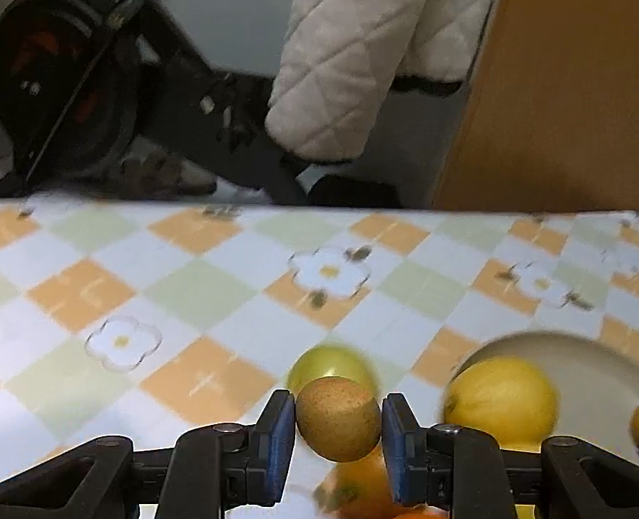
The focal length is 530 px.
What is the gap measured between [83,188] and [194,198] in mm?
284

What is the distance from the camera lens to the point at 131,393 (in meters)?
0.27

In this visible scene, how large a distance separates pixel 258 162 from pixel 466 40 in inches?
19.37

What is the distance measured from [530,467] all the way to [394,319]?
10.14 inches

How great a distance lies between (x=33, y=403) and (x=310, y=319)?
0.18 meters

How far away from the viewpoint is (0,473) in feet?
0.68

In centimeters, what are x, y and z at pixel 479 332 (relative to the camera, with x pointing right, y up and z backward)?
(11.0, -5.0, -35.3)

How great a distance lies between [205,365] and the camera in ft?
0.95

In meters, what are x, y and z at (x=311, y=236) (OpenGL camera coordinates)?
(-0.006, 0.018, -0.412)

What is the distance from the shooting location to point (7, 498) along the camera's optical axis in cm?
6.9

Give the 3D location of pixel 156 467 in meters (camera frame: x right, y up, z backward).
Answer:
(-0.031, -0.039, -0.093)

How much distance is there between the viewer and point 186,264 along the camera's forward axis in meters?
0.36

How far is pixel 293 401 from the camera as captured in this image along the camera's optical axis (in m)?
0.14

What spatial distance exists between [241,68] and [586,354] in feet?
3.72

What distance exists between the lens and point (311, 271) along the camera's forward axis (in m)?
0.38

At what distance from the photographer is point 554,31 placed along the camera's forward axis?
1.691ft

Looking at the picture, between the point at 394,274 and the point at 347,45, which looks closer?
the point at 394,274

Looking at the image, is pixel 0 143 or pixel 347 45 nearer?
pixel 347 45

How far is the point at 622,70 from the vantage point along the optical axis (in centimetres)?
51.5

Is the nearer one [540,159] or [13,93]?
[540,159]

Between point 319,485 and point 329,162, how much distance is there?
2.053ft

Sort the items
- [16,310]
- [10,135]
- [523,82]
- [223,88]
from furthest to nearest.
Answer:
[10,135] > [223,88] > [523,82] > [16,310]

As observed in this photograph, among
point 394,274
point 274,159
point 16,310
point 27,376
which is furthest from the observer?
point 274,159
